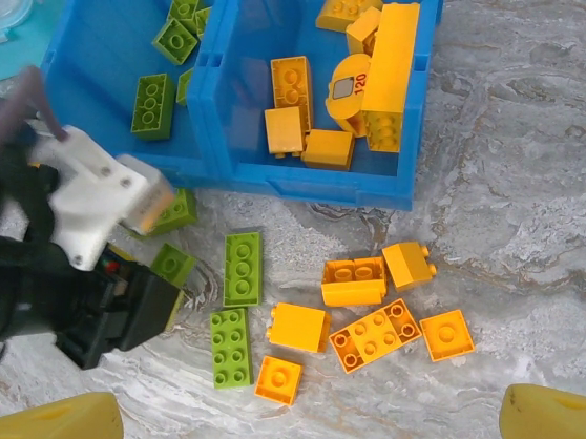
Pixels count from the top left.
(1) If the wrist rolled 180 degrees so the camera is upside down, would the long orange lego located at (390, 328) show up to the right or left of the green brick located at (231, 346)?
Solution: left
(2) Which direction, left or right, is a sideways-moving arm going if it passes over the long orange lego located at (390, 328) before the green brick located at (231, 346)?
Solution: left
